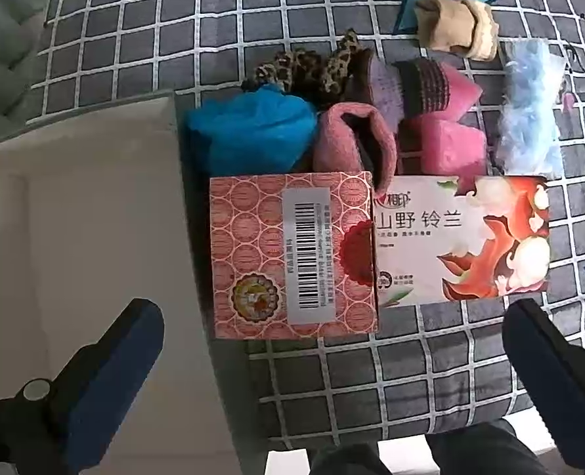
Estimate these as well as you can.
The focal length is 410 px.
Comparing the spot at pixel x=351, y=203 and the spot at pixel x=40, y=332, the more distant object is the spot at pixel x=40, y=332.
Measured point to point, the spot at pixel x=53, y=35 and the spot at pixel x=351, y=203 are 388 millimetres apart.
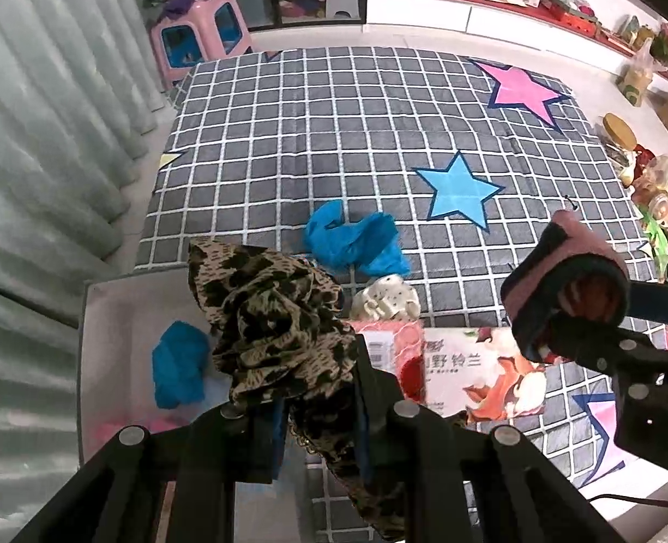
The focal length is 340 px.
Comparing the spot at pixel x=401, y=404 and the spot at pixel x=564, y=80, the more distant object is the spot at pixel x=564, y=80.
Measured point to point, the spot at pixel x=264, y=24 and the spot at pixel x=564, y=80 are 1698 millimetres apart.
